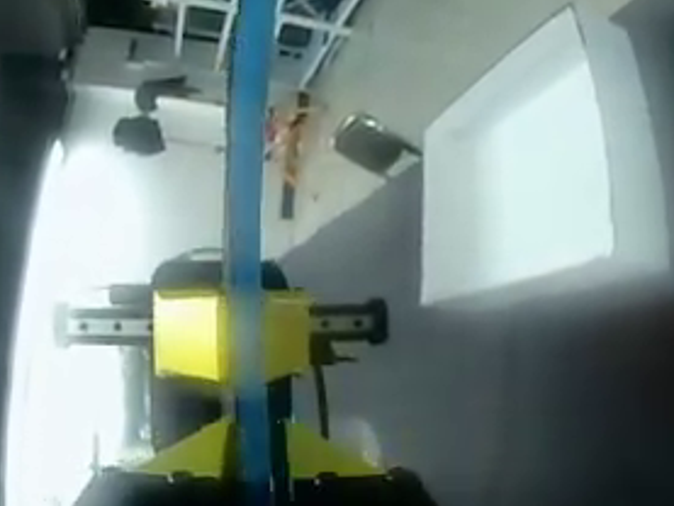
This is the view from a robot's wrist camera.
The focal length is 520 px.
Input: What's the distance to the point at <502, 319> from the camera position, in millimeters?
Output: 716 mm.
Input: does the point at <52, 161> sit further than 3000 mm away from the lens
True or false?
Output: True.
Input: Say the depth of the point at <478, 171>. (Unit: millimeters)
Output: 792 mm.
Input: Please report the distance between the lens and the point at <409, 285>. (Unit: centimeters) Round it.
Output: 102 cm.
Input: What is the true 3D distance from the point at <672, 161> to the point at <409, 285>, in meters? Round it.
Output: 0.63 m.
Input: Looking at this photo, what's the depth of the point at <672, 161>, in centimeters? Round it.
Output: 45 cm.
